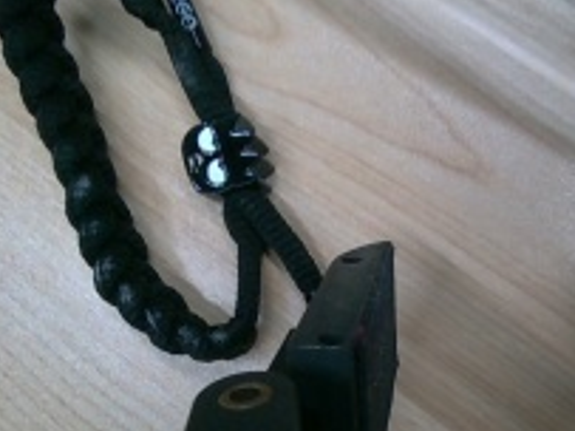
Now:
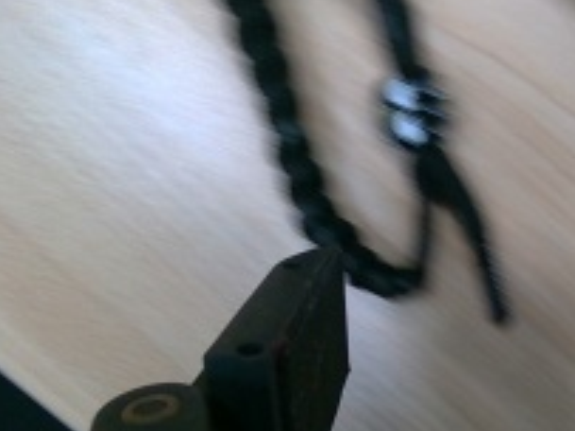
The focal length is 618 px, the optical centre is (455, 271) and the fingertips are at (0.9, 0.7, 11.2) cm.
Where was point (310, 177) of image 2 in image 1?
[120, 241]
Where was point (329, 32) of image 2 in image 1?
[148, 102]
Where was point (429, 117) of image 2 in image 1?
[233, 157]
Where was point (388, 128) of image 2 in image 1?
[202, 180]
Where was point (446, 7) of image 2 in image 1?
[254, 61]
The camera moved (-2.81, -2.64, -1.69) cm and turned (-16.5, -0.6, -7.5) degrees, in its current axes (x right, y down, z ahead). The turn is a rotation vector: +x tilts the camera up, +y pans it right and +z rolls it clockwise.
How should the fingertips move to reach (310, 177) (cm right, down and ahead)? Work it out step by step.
Match in image 1: (120, 241)
Lens distortion: small
Corrected for the turn = (120, 241) rotated by (16.5, 0.6, 7.5) degrees = (125, 9)
Disparity in x = 125 - 310 = -185 px
Pixels from centre = 125 - 455 = -330 px
Depth = (focal length * move right - pixels from centre * move ahead) / disparity = (618 * (-2.81) - (-330) * (-1.69)) / (-185) = (-1736.58 - 557.7) / (-185) = -2294.28 / (-185) = 12.4 cm
Right of the camera = (x - centre x) * depth / focal length = (310 - 455) * 12.4 / 618 = -2.9 cm
Down from the camera = (y - centre y) * depth / focal length = (177 - 271) * 12.4 / 618 = -1.9 cm
Offset = (right, down, depth) - fingertips = (-2.9, -1.9, 12.4) - (0.9, 0.7, 11.2) = (-3.8, -2.6, 1.2) cm
Between the fingers? no
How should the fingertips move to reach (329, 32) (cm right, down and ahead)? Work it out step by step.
Match in image 1: (148, 102)
Lens distortion: small
Corrected for the turn = (148, 102) rotated by (16.5, 0.6, 7.5) degrees = (153, -157)
Disparity in y = -157 - 32 = -189 px
Pixels from centre = -157 - 271 = -428 px
Depth = (focal length * move down - pixels from centre * move ahead) / disparity = (618 * (-2.64) - (-428) * (-1.69)) / (-189) = (-1631.52 - 723.32) / (-189) = -2354.84 / (-189) = 12.5 cm
Right of the camera = (x - centre x) * depth / focal length = (329 - 455) * 12.5 / 618 = -2.5 cm
Down from the camera = (y - centre y) * depth / focal length = (32 - 271) * 12.5 / 618 = -4.8 cm
Offset = (right, down, depth) - fingertips = (-2.5, -4.8, 12.5) - (0.9, 0.7, 11.2) = (-3.4, -5.5, 1.3) cm
Between the fingers? no
